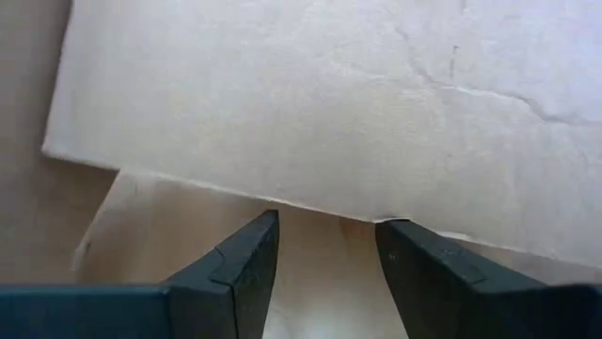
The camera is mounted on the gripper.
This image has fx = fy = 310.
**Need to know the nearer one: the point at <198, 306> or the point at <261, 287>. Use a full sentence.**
Looking at the point at <198, 306> and the point at <261, 287>, what sits nearer the lens is the point at <198, 306>.

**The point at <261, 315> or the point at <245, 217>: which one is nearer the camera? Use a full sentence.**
Measured from the camera, the closer of the point at <261, 315> and the point at <245, 217> is the point at <261, 315>.

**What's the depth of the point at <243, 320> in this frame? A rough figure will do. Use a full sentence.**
The scene depth at the point at <243, 320> is 0.06 m.

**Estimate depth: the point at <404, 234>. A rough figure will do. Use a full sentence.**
The distance from the camera to the point at <404, 234> comes out to 0.08 m.

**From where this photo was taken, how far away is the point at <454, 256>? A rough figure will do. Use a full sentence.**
The point at <454, 256> sits 0.07 m from the camera.

